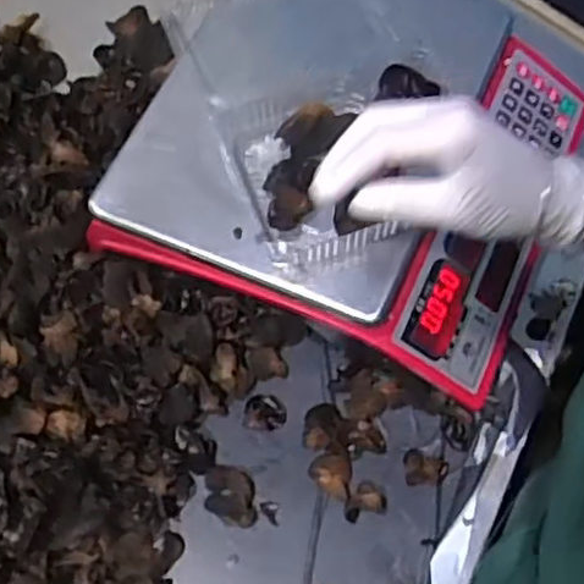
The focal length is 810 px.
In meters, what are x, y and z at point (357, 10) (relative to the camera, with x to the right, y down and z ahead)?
(0.051, -0.220, 0.638)

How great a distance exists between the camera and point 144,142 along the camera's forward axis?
589 millimetres

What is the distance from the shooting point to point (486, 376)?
0.583 meters

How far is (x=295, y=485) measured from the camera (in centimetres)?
58.1

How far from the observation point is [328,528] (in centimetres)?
56.6

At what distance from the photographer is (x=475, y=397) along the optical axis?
578 millimetres

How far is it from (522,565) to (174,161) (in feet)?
1.143

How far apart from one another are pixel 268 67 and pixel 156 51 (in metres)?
0.164

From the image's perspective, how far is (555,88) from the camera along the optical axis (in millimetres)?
668

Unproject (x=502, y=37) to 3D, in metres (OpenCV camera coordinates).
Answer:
(0.167, -0.202, 0.643)

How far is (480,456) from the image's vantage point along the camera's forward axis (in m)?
0.575

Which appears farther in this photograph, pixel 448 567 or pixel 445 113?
pixel 448 567

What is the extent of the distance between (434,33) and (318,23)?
90 mm

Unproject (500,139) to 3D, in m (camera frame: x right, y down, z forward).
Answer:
(0.105, -0.077, 0.408)

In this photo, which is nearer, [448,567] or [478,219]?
[478,219]

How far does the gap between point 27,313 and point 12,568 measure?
170mm

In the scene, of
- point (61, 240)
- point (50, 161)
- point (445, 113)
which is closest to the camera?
point (445, 113)

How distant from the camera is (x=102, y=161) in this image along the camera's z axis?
0.689 m

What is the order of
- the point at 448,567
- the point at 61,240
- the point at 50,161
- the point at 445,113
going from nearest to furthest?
the point at 445,113, the point at 448,567, the point at 61,240, the point at 50,161

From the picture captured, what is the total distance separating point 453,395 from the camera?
576 mm

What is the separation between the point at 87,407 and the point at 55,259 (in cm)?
12.4

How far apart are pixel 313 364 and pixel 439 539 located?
159 millimetres

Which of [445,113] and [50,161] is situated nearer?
[445,113]
